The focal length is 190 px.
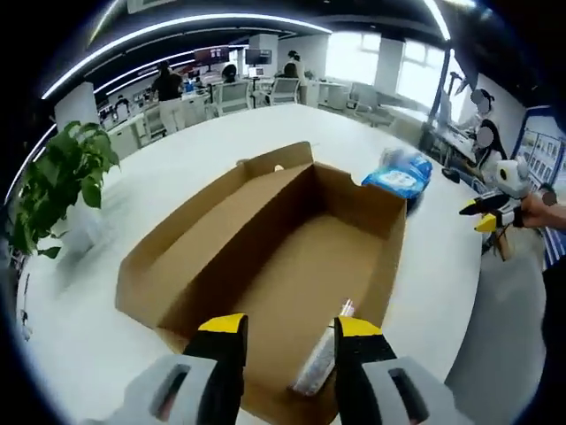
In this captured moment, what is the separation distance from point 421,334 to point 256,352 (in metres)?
0.222

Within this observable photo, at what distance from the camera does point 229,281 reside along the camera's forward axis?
191 mm

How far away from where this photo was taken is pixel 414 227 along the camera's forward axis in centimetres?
31.6

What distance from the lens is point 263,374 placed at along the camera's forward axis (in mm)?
157

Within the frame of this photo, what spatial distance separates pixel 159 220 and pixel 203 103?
2834mm

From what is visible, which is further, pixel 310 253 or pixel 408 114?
pixel 408 114

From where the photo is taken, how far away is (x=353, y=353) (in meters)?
0.066

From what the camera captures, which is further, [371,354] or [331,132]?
[331,132]

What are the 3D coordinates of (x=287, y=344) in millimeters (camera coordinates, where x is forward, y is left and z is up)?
(183, 4, -129)

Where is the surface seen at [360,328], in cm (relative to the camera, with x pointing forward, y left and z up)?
(8.6, -3.7, -5.3)

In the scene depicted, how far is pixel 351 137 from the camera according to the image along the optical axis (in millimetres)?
603

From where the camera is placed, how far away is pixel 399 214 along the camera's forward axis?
0.237 meters

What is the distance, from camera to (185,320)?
13.9 centimetres

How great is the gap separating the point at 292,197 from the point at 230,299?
157 millimetres

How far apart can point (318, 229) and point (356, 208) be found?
71 millimetres

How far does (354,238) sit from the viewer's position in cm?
28.8

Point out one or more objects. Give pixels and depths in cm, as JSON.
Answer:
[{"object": "silvery wrapped pack", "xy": [320, 359], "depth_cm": 15.0}, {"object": "open shoe box", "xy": [265, 258], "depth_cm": 25.0}]

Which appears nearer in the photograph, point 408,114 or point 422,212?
point 422,212
